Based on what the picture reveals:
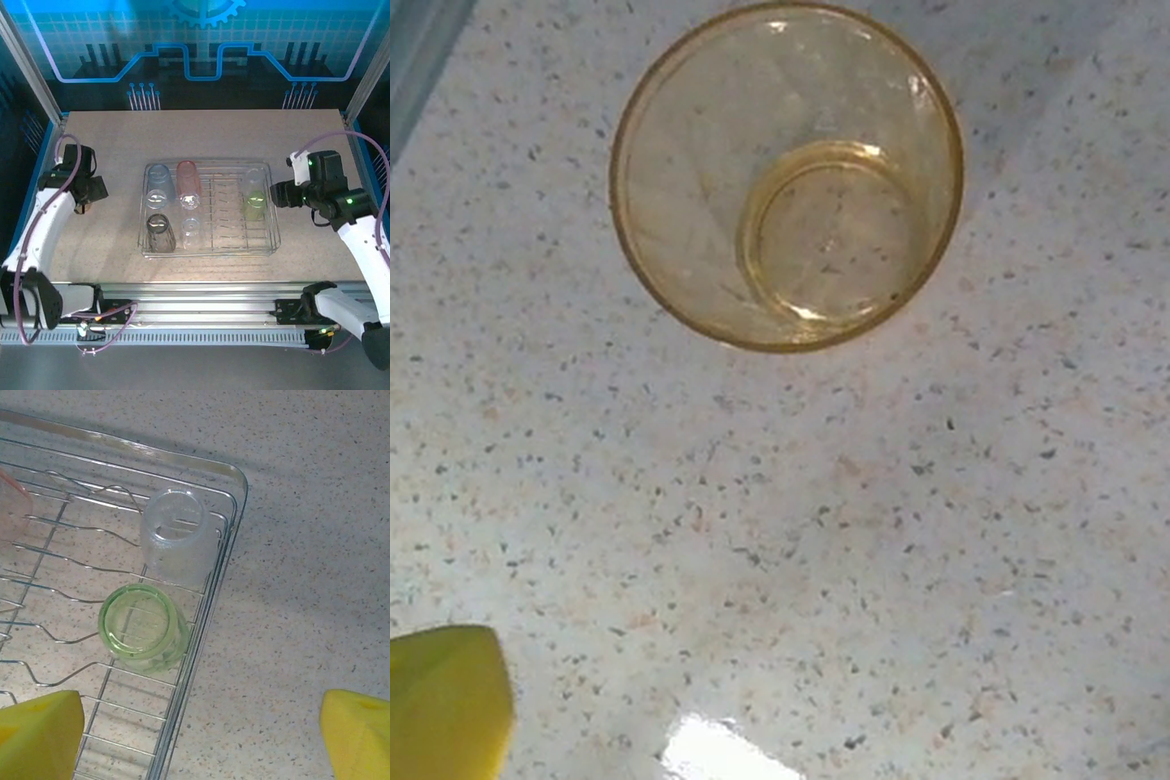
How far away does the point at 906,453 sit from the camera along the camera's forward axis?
251 mm

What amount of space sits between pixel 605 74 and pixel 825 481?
140 mm

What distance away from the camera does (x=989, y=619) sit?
9.66 inches

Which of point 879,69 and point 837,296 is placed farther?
point 837,296

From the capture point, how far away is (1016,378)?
0.245m

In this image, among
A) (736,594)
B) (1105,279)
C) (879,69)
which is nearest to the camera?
(879,69)

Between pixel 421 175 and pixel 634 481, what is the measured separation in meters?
0.117

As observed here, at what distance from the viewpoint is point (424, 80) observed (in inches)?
11.30

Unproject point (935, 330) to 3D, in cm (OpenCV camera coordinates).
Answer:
(4.4, -1.7, 25.0)

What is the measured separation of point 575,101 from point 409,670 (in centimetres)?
22.3

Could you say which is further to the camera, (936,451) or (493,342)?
(493,342)

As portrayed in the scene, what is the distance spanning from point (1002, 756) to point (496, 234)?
213 millimetres

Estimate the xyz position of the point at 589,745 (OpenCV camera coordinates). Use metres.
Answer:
(-0.055, 0.103, 0.269)

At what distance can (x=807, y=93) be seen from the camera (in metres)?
0.222

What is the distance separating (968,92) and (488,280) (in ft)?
0.508

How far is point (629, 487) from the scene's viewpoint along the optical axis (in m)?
0.268

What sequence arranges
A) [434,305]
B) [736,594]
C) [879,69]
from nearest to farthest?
[879,69] < [736,594] < [434,305]

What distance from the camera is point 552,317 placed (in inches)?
10.78

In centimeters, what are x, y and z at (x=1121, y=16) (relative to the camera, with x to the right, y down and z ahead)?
(9.8, -10.7, 24.0)

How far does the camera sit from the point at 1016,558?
0.244 m

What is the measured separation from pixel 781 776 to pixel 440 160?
21.1 cm

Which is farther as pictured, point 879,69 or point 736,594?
point 736,594

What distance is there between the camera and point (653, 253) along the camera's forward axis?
19.7 cm
